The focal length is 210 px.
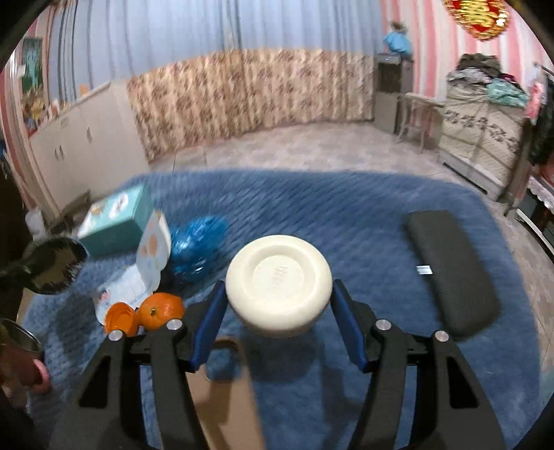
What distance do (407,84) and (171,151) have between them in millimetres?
2788

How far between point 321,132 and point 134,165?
6.091 feet

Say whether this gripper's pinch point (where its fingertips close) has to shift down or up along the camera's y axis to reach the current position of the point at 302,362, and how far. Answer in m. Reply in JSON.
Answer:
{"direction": "down", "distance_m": 0.060}

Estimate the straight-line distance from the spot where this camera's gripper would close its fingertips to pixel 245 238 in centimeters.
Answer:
10.2

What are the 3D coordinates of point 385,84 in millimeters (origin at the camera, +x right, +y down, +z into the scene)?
(1289, -1720, 1904)

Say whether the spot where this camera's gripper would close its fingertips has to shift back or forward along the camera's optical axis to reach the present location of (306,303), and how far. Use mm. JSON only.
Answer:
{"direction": "back", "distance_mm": 32}

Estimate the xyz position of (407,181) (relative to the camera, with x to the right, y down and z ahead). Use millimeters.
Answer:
(193, -67, 273)

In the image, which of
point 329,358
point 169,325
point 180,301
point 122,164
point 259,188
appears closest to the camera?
point 169,325

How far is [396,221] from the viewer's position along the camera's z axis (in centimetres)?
22.3

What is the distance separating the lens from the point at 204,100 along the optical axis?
175.4cm

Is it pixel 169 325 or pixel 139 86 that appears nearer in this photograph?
pixel 169 325

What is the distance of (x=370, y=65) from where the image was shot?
1916 millimetres

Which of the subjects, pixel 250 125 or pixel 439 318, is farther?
pixel 250 125

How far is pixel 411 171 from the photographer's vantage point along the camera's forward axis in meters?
1.392

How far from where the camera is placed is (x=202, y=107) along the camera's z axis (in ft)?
5.877

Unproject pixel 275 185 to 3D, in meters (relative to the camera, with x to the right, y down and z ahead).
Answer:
(-0.004, -0.055, 0.283)

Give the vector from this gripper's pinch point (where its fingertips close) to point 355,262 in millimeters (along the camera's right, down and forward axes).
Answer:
(72, -2, 61)

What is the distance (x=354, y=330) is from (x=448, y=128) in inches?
83.19

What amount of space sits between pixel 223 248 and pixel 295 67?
2.401 m

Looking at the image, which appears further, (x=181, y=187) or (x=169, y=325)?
(x=181, y=187)

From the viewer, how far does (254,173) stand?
1.019ft

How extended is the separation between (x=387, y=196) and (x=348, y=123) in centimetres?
261.4

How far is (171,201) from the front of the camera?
28.2 centimetres

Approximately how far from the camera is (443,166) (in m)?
1.484

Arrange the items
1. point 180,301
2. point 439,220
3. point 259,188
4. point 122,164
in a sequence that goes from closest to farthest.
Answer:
point 180,301
point 439,220
point 259,188
point 122,164

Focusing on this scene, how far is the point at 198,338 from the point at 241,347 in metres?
0.082

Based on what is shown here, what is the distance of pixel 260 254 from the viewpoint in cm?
11.5
